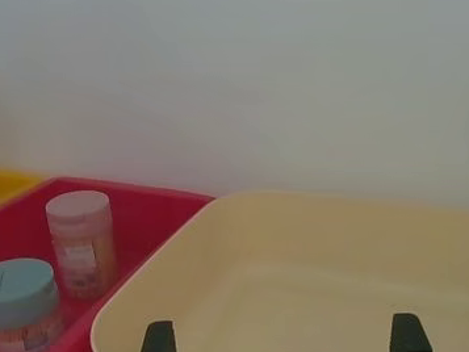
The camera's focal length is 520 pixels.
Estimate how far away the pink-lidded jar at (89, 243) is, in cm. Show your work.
True span ≈ 4.7 cm
Edge pixels: (54, 249), (114, 240)
Span in the image = √((114 − 54)² + (249 − 240)²) = 61 px
Depth = focal length × true span / span in the image = 520 × 4.7 / 61 = 40.1 cm
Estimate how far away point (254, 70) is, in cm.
44.6
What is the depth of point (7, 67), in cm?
51.3
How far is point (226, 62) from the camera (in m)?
0.45
